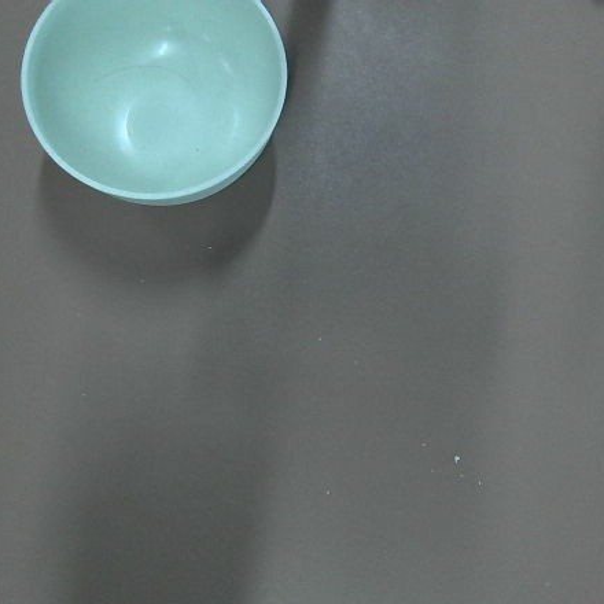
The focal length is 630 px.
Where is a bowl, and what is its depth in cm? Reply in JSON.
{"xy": [154, 96], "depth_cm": 37.5}
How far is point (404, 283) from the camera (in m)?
0.365
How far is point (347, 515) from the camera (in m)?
0.344
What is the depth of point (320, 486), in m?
0.346
